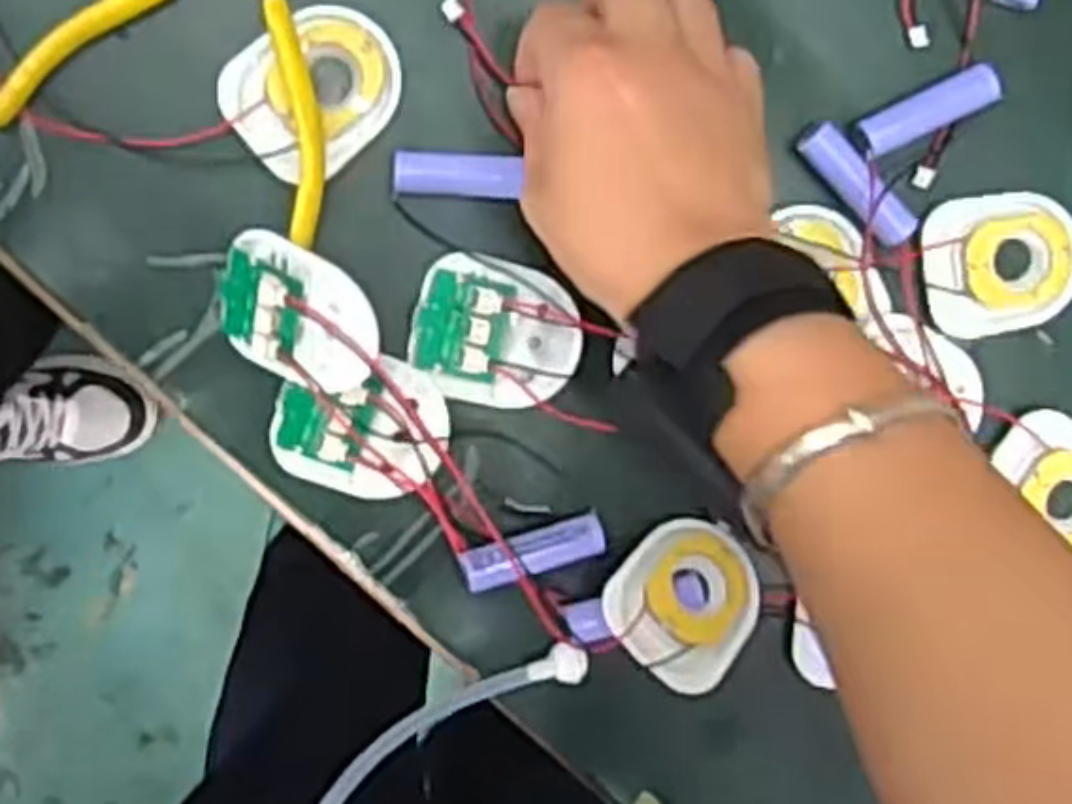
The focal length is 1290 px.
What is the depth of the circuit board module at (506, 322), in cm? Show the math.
Edges: (408, 335), (584, 335)
Physical span ≈ 6.0 cm
Span in the image = 584 − 408 = 176 px
Distance = focal length × physical span / span in the image = 1290 × 6.0 / 176 = 44.0 cm
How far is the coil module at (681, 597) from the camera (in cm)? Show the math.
Edges: (737, 540), (635, 663)
Physical span ≈ 5.5 cm
Span in the image = √((737 − 635)² + (663 − 540)²) = 160 px
Distance = focal length × physical span / span in the image = 1290 × 5.5 / 160 = 44.3 cm
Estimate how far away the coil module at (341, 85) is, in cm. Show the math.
Edges: (247, 150), (385, 30)
Physical span ≈ 6.1 cm
Span in the image = √((385 − 247)² + (150 − 30)²) = 183 px
Distance = focal length × physical span / span in the image = 1290 × 6.1 / 183 = 43.0 cm
